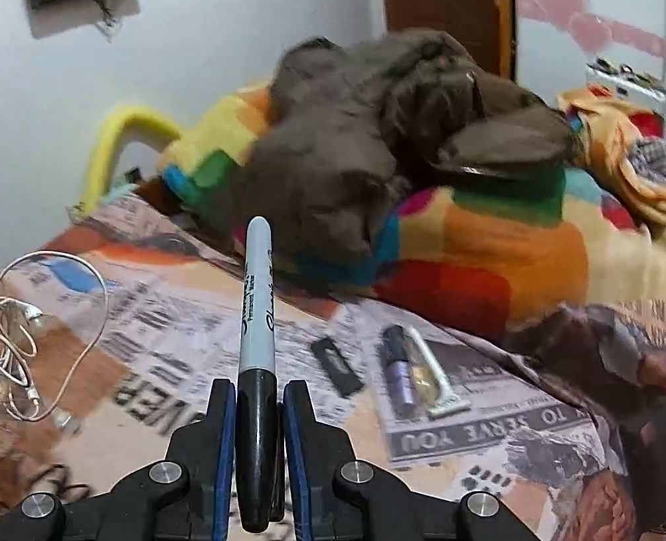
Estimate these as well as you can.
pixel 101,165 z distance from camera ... 1.127 m
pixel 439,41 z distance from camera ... 0.554 m
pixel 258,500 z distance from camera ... 0.088 m
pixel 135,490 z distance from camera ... 0.064 m
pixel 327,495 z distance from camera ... 0.073 m
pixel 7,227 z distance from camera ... 0.948 m
